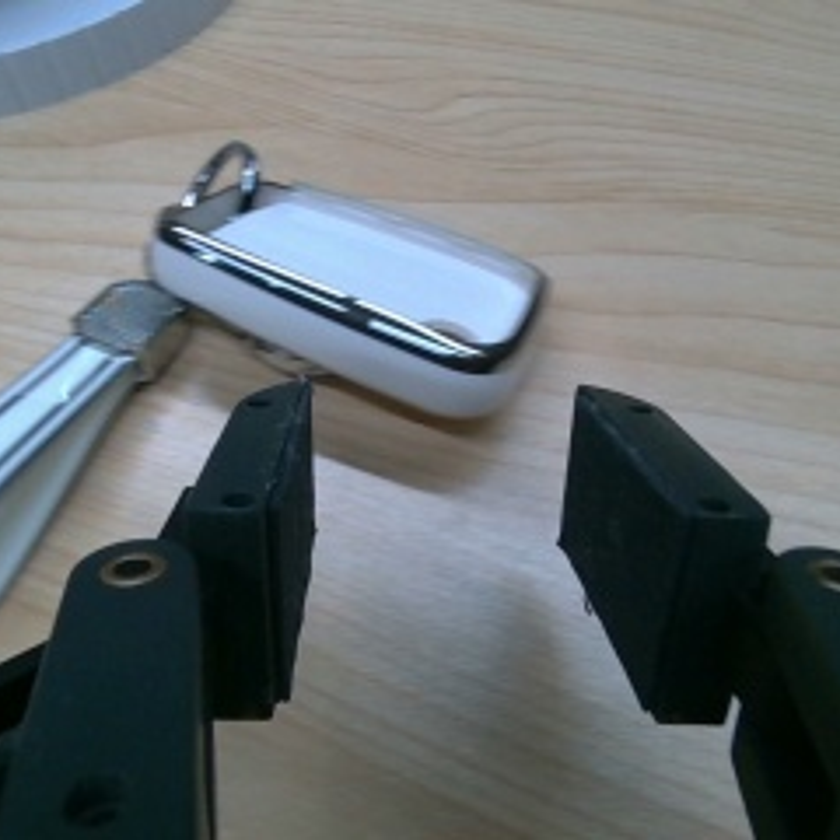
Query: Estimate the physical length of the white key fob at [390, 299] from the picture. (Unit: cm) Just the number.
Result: 6.8
